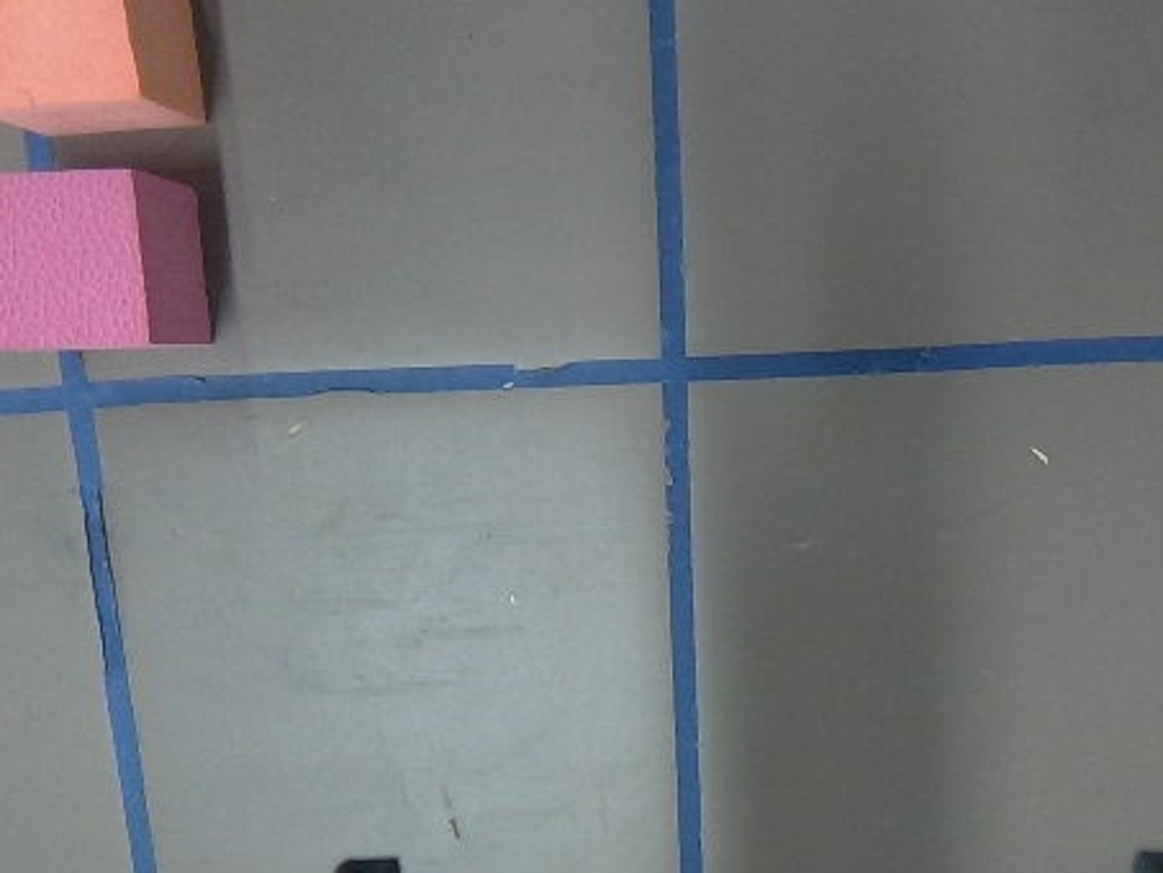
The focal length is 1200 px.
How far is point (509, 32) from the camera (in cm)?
45.2
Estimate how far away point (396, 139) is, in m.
0.46
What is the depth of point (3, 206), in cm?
41.1
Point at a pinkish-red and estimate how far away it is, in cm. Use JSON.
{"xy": [83, 258], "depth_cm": 41.4}
